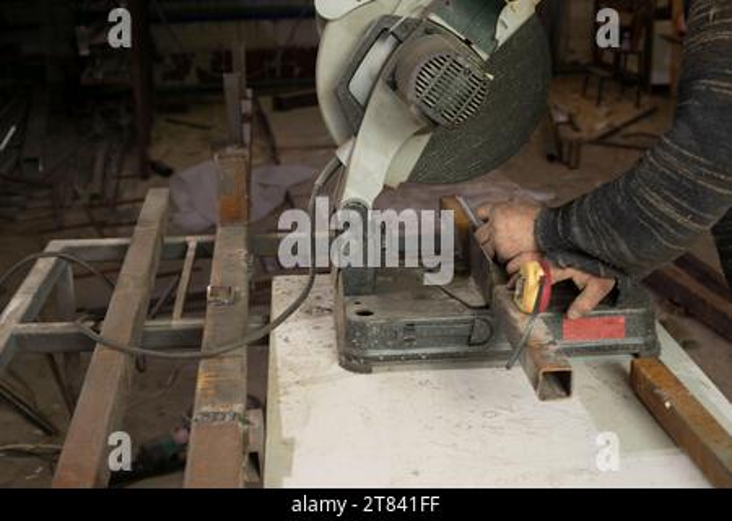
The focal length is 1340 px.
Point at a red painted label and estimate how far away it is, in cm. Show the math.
Pixel: (594, 329)
Edge pixels: (563, 331), (623, 326)
Size in pixels = √((623 − 563)² + (331 − 326)²) = 60 px
Physical size ≈ 10.7 cm
Distance from the camera = focal length × physical size / size in pixels = 1340 × 10.7 / 60 = 239.0 cm
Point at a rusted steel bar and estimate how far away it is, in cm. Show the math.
Pixel: (223, 329)
Edge pixels: (213, 485), (239, 91)
Size in pixels = √((239 − 213)² + (485 − 91)²) = 395 px
Physical size ≈ 64.9 cm
Distance from the camera = focal length × physical size / size in pixels = 1340 × 64.9 / 395 = 220.2 cm
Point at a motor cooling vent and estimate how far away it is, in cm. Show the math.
Pixel: (449, 90)
Edge pixels: (417, 75), (482, 105)
Size in pixels = √((482 − 417)² + (105 − 75)²) = 72 px
Physical size ≈ 11.5 cm
Distance from the camera = focal length × physical size / size in pixels = 1340 × 11.5 / 72 = 214.0 cm
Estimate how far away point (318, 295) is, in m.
2.679
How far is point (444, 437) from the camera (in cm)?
219.3
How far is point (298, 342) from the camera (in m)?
2.485
